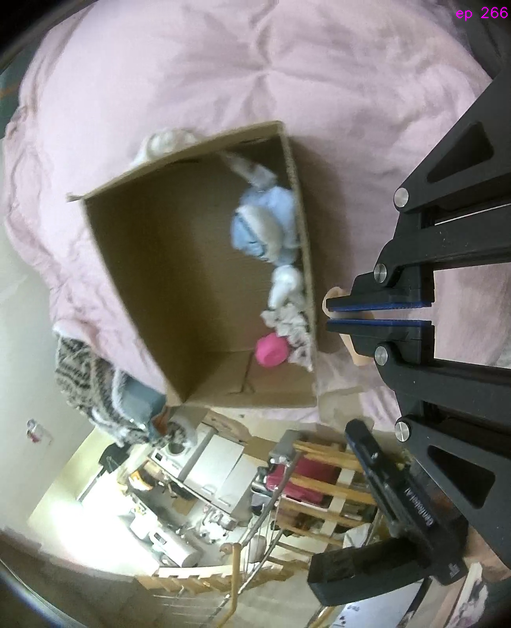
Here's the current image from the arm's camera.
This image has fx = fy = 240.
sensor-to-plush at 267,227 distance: 18.4 cm
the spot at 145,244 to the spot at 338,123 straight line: 23.5 cm
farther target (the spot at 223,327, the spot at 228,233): The spot at 223,327
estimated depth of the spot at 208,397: 30.5 cm
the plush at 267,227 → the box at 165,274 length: 16.7 cm
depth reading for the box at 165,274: 28.4 cm
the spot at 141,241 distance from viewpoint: 23.6 cm
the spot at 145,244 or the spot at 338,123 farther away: The spot at 145,244
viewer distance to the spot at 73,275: 74.7 cm
